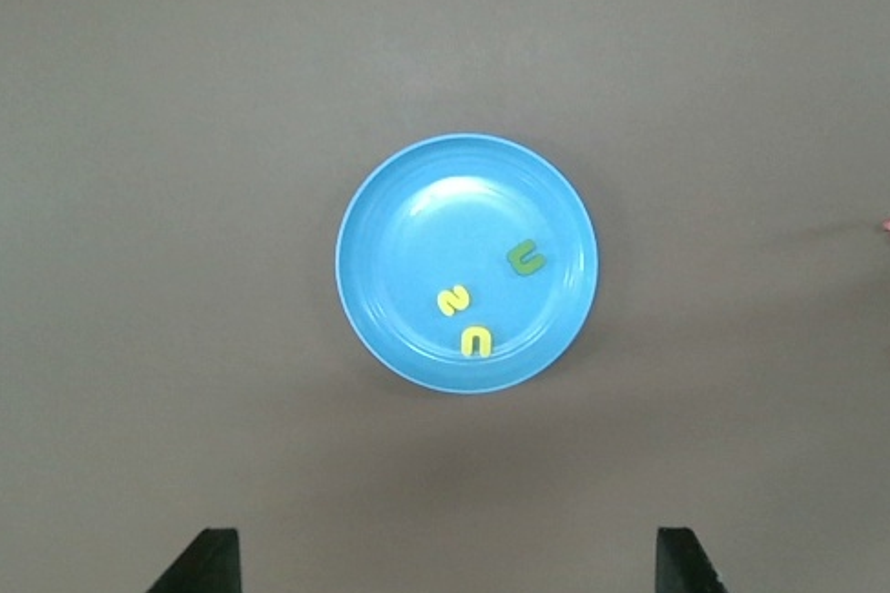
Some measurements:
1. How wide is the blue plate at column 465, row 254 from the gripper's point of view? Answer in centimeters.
19.8 centimeters
